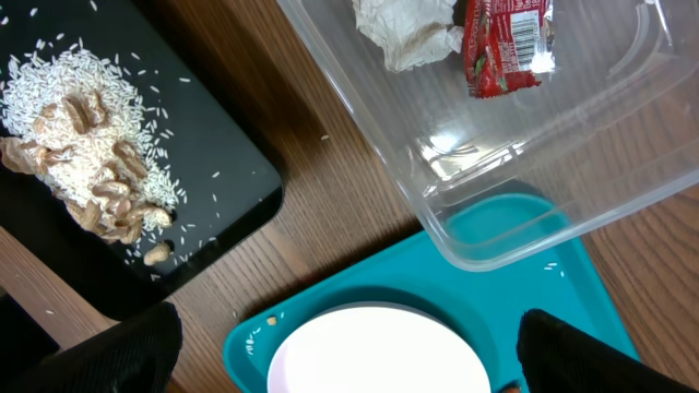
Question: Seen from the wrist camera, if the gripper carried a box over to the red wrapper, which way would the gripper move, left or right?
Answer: right

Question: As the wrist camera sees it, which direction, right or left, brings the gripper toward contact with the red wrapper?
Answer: right

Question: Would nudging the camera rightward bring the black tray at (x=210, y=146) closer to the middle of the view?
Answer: no

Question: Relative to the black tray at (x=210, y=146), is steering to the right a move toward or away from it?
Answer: away from

